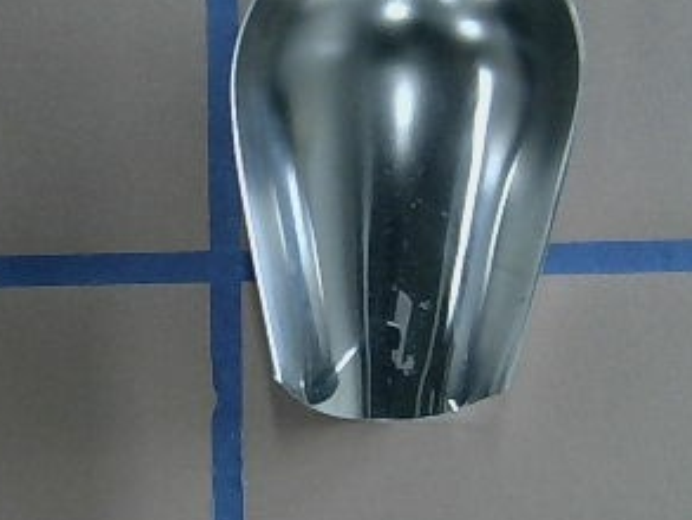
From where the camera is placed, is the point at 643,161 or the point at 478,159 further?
the point at 643,161

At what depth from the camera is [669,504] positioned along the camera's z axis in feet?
1.153

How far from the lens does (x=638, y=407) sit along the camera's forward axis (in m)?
0.353

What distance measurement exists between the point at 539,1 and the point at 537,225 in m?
0.061

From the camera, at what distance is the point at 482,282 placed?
0.323 metres

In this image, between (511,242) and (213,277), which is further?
(213,277)

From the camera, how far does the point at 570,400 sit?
0.352 metres

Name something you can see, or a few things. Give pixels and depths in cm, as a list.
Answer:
- metal scoop (405, 154): 31.9 cm

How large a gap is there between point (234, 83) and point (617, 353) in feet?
0.479

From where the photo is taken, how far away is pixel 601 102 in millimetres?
361

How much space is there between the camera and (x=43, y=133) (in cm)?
34.5

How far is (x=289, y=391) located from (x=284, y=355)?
0.011 meters

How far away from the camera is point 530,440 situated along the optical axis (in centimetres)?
35.0

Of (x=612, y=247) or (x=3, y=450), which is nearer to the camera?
(x=3, y=450)

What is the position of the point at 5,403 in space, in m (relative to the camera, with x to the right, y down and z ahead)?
(-0.108, 0.045, 0.337)

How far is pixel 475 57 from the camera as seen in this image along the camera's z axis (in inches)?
12.43

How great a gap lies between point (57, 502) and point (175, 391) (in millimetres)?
52

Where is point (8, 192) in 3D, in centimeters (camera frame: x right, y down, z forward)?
(-10.8, -2.2, 34.3)
